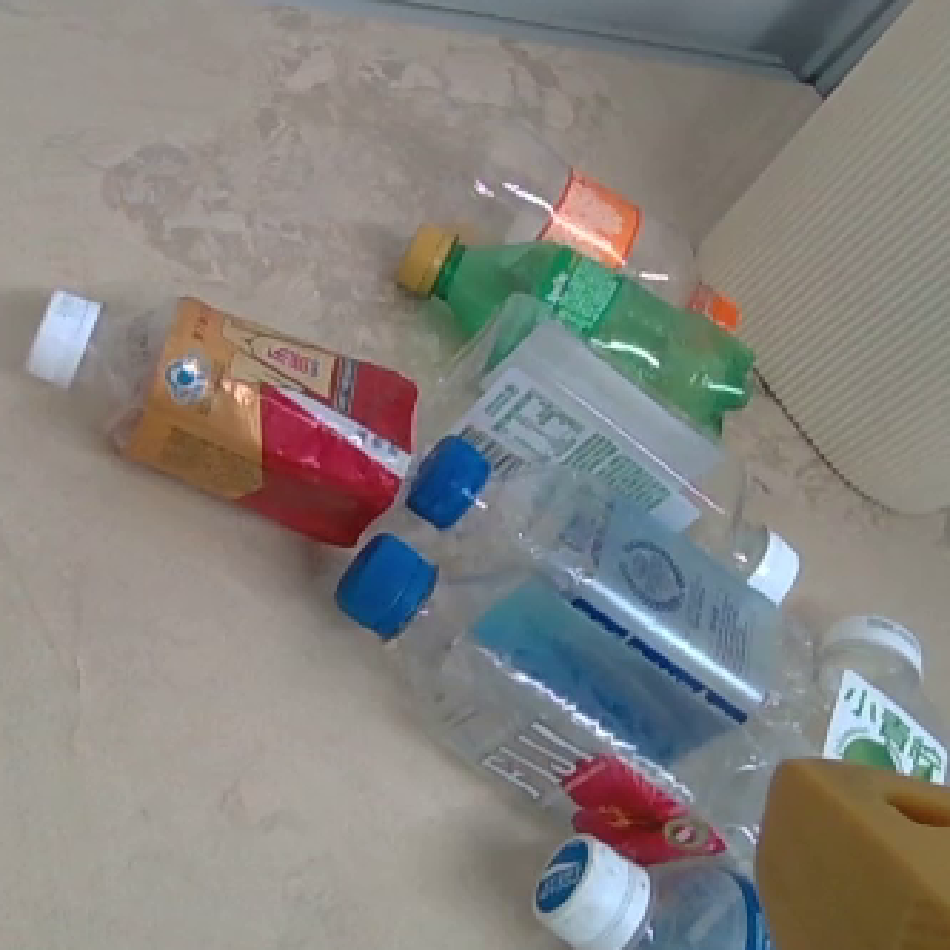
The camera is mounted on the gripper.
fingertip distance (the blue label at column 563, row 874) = 27 centimetres
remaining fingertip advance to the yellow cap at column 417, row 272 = 40 centimetres
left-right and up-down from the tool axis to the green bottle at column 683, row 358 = right by 16 centimetres / down by 12 centimetres
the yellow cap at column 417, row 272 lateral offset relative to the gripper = right by 4 centimetres
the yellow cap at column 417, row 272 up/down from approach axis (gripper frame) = down by 9 centimetres
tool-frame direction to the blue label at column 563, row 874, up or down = down
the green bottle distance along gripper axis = 37 centimetres
